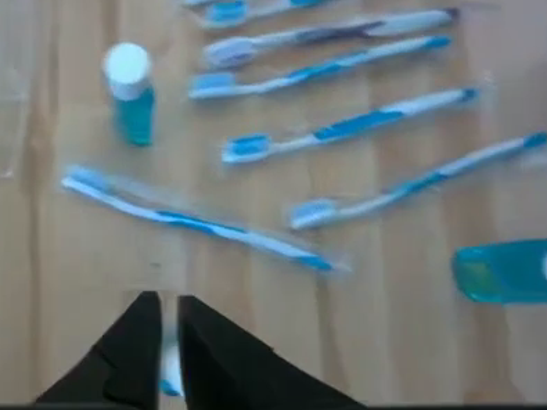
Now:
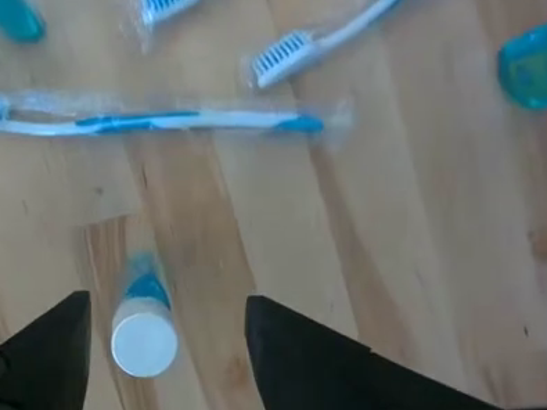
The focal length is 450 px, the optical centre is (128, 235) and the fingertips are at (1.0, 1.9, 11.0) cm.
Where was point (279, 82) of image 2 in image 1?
[305, 228]
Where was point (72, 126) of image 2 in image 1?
[154, 213]
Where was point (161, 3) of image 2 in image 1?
[239, 151]
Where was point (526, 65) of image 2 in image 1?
[472, 269]
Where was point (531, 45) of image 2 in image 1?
[475, 255]
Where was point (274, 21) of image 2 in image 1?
[312, 187]
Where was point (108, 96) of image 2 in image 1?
[186, 201]
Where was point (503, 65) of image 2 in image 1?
[456, 264]
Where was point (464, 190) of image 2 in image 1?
[419, 345]
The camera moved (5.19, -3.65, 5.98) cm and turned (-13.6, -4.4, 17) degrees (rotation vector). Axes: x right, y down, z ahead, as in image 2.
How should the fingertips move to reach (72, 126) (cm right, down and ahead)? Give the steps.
Same point in image 1: (154, 213)
Lens distortion: small
With the camera's turn undone = (154, 213) rotated by (13.6, 4.4, -17) degrees = (166, 91)
Shift in x = 166 - 72 = 94 px
Pixels from centre = 166 - 128 = 38 px
Depth = (focal length * move right - pixels from centre * move ahead) / shift = (450 * 5.19 - 38 * 5.98) / 94 = (2335.5 - 227.24) / 94 = 2108.26 / 94 = 22.4 cm
Right of the camera = (x - centre x) * depth / focal length = (72 - 128) * 22.4 / 450 = -2.8 cm
Down from the camera = (y - centre y) * depth / focal length = (126 - 235) * 22.4 / 450 = -5.4 cm
Offset = (right, down, depth) - fingertips = (-2.8, -5.4, 22.4) - (1.0, 1.9, 11.0) = (-3.8, -7.3, 11.4) cm
Between the fingers? no
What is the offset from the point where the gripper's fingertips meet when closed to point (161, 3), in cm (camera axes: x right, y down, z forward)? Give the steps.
Same point in image 1: (239, 151)
Lens distortion: small
With the camera's turn undone = (239, 151) rotated by (13.6, 4.4, -17) degrees = (238, -7)
Shift in x = 238 - 161 = 77 px
Pixels from centre = 238 - 128 = 110 px
Depth = (focal length * move right - pixels from centre * move ahead) / shift = (450 * 5.19 - 110 * 5.98) / 77 = (2335.5 - 657.8) / 77 = 1677.7 / 77 = 21.8 cm
Right of the camera = (x - centre x) * depth / focal length = (161 - 128) * 21.8 / 450 = 1.6 cm
Down from the camera = (y - centre y) * depth / focal length = (3 - 235) * 21.8 / 450 = -11.2 cm
Offset = (right, down, depth) - fingertips = (1.6, -11.2, 21.8) - (1.0, 1.9, 11.0) = (0.6, -13.1, 10.8) cm
Between the fingers? no
